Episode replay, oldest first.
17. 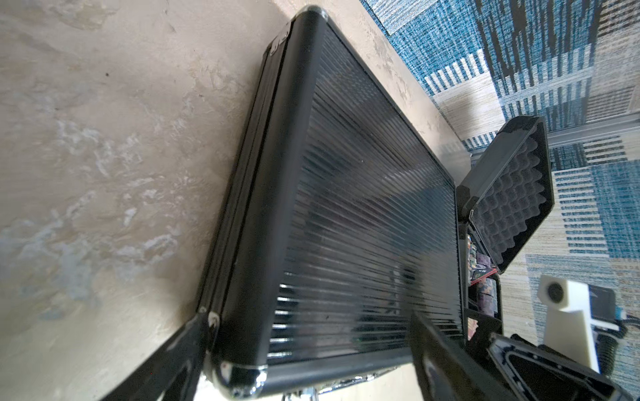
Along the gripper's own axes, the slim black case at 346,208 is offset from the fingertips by 24 mm to the right, 14 mm up and 66 mm forward.
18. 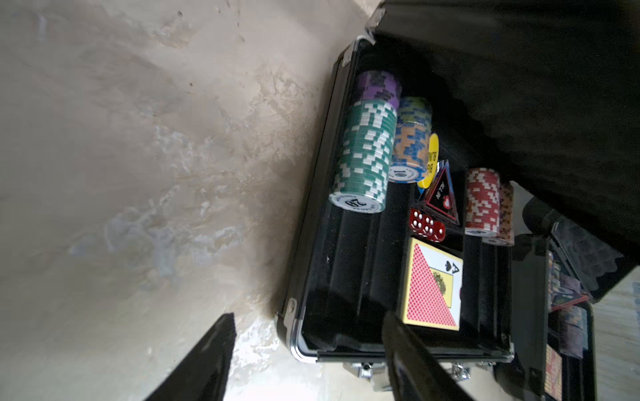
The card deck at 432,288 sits 161 mm from the gripper's fingertips.
